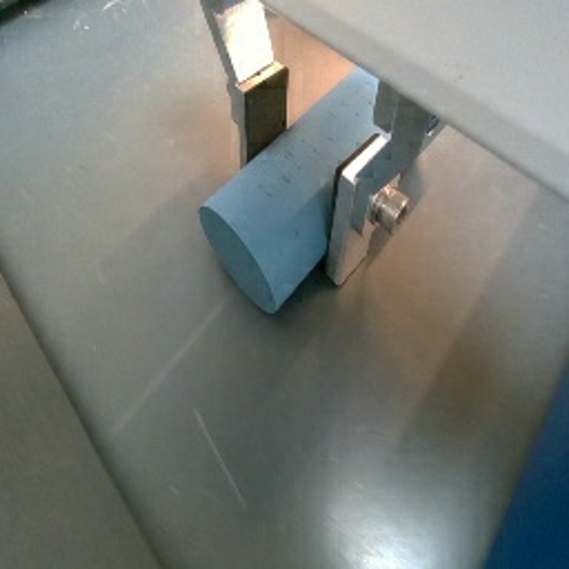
how far the point at (327,254) from the point at (187,252)
Use millimetres. Just the number.

59

Say the depth of the point at (187,252). Use millimetres. Just the number.

149

Tell me the distance between the camera and the point at (201,290). Use millimetres. Just the number.

140

Can you tell how far the point at (327,254) is from the camera? Use millimetres. Just the number.

139

